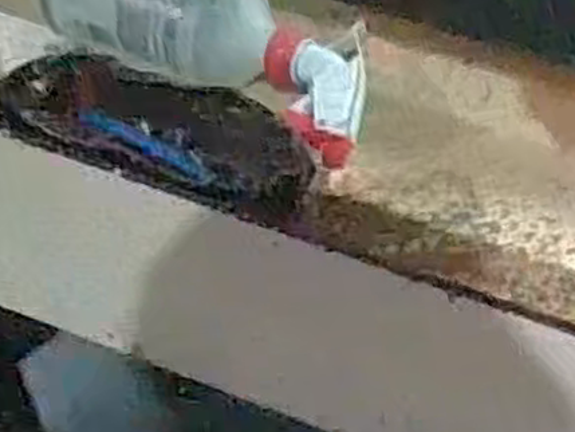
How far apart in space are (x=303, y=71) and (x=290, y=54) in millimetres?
19

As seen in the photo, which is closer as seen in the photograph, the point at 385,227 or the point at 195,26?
the point at 385,227

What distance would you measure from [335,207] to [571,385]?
0.549 feet

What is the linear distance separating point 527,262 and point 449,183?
0.076 m

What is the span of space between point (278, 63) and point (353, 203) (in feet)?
0.333

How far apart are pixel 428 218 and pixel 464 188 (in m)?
0.036

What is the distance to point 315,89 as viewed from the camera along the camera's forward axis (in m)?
0.551

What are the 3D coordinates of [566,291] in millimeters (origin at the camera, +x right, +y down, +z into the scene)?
(135, 37, 471)

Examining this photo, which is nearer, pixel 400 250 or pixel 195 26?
pixel 400 250

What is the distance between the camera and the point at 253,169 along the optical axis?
53.2 cm

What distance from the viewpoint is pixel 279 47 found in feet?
1.879

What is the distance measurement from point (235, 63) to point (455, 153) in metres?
0.132

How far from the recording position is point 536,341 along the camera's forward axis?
0.390m

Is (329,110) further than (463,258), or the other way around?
(329,110)

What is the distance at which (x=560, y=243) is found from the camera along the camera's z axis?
19.66 inches

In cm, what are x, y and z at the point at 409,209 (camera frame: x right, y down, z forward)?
(6.4, -0.3, 52.1)

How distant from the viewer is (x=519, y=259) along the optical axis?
487mm

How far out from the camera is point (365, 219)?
50.8 cm

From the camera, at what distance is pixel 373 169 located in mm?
544

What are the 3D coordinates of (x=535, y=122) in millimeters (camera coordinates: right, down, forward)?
(145, -55, 570)

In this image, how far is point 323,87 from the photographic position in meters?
0.550
